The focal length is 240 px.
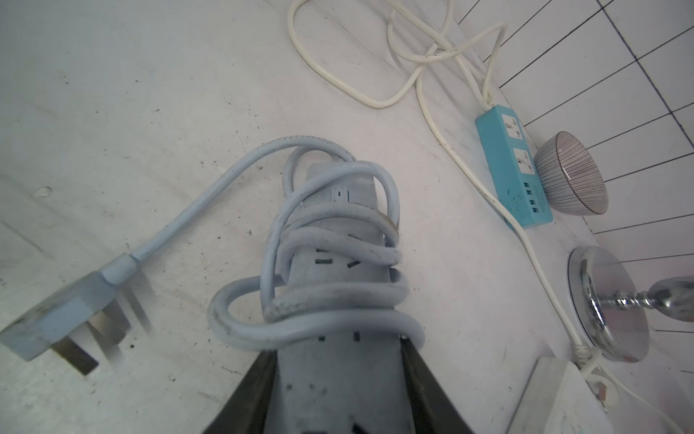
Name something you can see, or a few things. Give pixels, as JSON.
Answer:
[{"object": "pale grey-blue power strip", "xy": [360, 191]}]

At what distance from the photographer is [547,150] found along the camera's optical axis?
31.9 cm

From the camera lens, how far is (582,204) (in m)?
0.30

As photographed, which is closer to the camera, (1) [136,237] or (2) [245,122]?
(1) [136,237]

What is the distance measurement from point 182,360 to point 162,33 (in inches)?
8.79

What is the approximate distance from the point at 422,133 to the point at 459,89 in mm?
133

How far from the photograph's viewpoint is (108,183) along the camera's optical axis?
149mm

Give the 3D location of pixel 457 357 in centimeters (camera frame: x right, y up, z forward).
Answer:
(11.3, -12.2, 22.6)

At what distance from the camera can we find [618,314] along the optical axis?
328mm

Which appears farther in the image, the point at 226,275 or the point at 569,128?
the point at 569,128

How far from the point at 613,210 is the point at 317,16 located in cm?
52.5

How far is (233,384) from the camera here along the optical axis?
0.15 m

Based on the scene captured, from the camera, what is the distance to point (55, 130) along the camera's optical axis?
14.5 centimetres

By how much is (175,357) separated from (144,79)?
0.18 m

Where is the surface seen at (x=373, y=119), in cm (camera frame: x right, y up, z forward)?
(4.0, 9.9, 26.6)

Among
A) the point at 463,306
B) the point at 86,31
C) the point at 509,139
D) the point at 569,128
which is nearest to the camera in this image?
the point at 86,31

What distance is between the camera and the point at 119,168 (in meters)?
0.15

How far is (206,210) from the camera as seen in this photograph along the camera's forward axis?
0.17 metres
